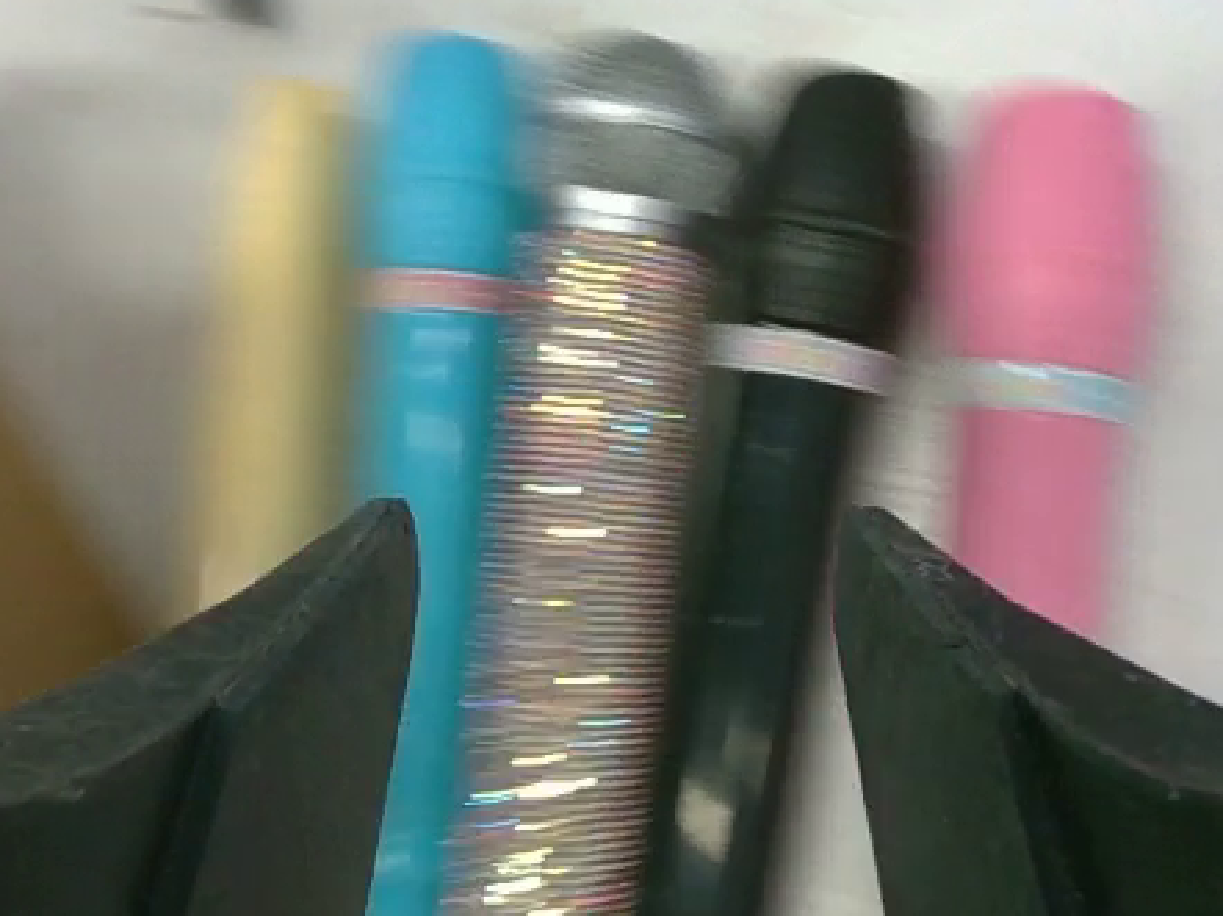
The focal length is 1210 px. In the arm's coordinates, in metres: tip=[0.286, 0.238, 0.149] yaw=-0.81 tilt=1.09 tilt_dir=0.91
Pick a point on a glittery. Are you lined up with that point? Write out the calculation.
Glittery: pixel (568, 684)
Where the gripper would land if lowered straight down: (769, 566)
Error right in the picture ≈ -0.046 m
Error up in the picture ≈ -0.025 m
Picture right, in the arm's axes = (cos(yaw), sin(yaw)) = (cos(-0.81), sin(-0.81)) = (0.689, -0.724)
Picture up, in the arm's axes = (-sin(yaw), cos(yaw)) = (0.724, 0.689)
Move = error right × picture right + error up × picture up = -0.046 × (0.689, -0.724) + (-0.025) × (0.724, 0.689) = (-0.050, 0.016) m
Target = tip + move = (0.286, 0.238) + (-0.050, 0.016) = (0.236, 0.254) m
Distance to move = √((-0.050)² + 0.016²) = 0.052 m
Lined up (within 0.02 m)? 0.052 ≥ 0.02, so no
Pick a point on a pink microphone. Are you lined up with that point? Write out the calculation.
Pink microphone: pixel (1047, 239)
Where the gripper would land if lowered straight down: (769, 566)
Error right in the picture ≈ 0.061 m
Error up in the picture ≈ 0.067 m
Picture right, in the arm's axes = (cos(yaw), sin(yaw)) = (cos(-0.81), sin(-0.81)) = (0.689, -0.724)
Picture up, in the arm's axes = (-sin(yaw), cos(yaw)) = (0.724, 0.689)
Move = error right × picture right + error up × picture up = 0.061 × (0.689, -0.724) + 0.067 × (0.724, 0.689) = (0.091, 0.002) m
Target = tip + move = (0.286, 0.238) + (0.091, 0.002) = (0.377, 0.240) m
Distance to move = √(0.091² + 0.002²) = 0.091 m
Lined up (within 0.02 m)? 0.091 ≥ 0.02, so no
